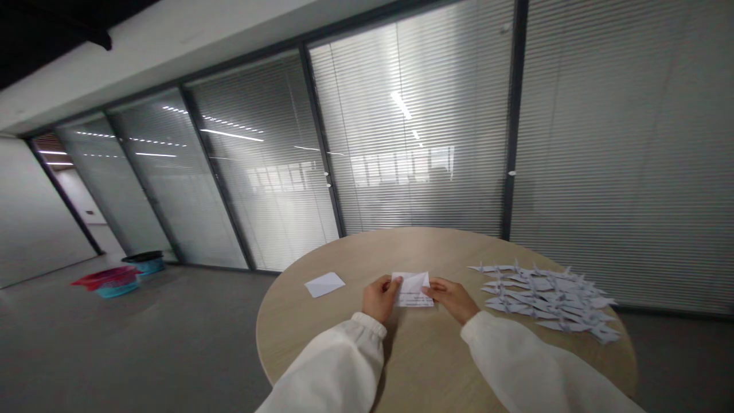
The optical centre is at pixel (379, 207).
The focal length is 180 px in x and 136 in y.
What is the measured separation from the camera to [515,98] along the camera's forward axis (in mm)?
855

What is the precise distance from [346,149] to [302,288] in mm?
1106

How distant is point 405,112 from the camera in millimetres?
1081

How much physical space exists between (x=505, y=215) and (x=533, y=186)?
0.248 metres

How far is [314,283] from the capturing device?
0.521 meters

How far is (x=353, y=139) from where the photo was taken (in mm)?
1177

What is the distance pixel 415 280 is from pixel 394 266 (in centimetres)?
21.0

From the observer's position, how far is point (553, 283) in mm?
442

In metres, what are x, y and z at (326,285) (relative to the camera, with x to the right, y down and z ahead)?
(-0.149, 0.290, 0.512)

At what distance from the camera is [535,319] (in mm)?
351

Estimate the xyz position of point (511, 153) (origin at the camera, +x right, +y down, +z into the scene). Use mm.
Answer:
(696, -383, 972)

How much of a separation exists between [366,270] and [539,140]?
1179 millimetres

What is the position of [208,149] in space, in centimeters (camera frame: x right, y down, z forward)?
(-149.8, -66.9, 159.5)

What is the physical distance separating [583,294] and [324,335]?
54.4cm

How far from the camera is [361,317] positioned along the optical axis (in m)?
0.318

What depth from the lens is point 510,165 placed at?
3.243ft

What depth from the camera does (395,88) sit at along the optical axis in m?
1.036

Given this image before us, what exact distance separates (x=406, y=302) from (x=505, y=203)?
0.998 meters
